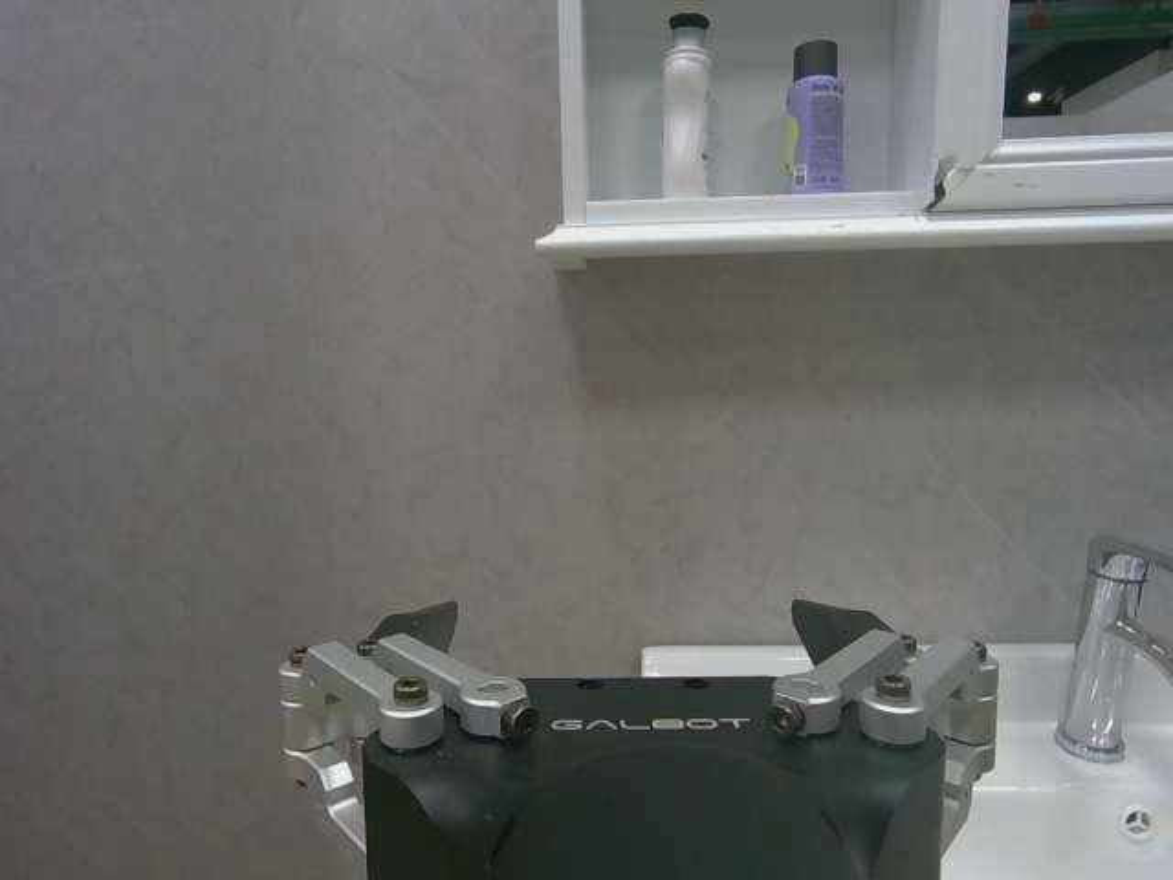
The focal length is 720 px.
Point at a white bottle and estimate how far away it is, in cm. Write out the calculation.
Pixel: (686, 63)
Endpoints: (665, 105), (709, 105)
Span in the image = 709 - 665 = 44 px
Real span ~ 3.5 cm
Depth = focal length * real span / span in the image = 720 * 3.5 / 44 = 57.3 cm
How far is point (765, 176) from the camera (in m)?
0.641
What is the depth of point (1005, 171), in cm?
52.3
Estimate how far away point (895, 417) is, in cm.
66.7
